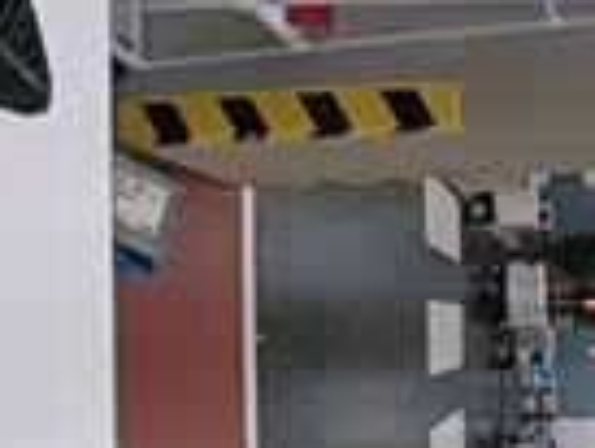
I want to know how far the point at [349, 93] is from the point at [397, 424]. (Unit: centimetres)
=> 369.3 cm
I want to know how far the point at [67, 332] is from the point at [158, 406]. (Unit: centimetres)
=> 222.7 cm
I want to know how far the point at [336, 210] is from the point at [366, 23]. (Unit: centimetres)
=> 226.1 cm
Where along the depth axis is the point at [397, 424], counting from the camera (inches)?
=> 215.4 in
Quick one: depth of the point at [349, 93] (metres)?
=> 2.116 m
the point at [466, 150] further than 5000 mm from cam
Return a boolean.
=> False
